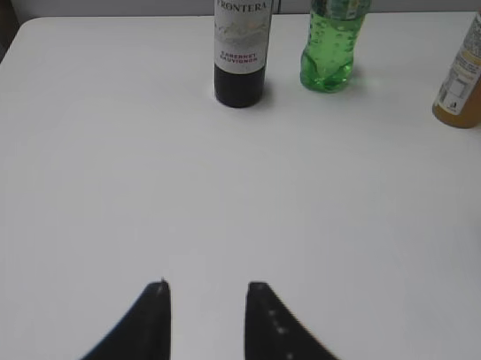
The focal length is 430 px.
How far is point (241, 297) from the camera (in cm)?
38.7
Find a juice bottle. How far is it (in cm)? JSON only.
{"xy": [462, 74], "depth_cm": 48.2}
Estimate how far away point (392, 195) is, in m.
0.454
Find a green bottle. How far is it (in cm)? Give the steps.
Position in the image: (330, 49)
Edge pixels: (307, 39), (354, 48)
Apparent size = √((354 − 307)² + (48 − 39)²) = 48 px
Actual size ≈ 5.8 cm
Distance from the camera = focal length × actual size ÷ apparent size = 430 × 5.8 ÷ 48 = 52.0 cm
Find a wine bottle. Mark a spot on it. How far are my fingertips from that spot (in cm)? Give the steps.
Where the fingertips would meet: at (208, 317), depth ≈ 12.0 cm
Wine bottle: at (241, 49), depth ≈ 50.1 cm
Ahead = object depth − fingertip depth = 50.1 − 12.0 = 38.1 cm
Right of the fingertips ≈ 4.5 cm
Down from the fingertips ≈ -20.6 cm
Straight-line distance = √(ahead² + right² + down²) = √(38.1² + 4.5² + (-20.6)²) = 43.5 cm
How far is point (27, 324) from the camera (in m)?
0.381
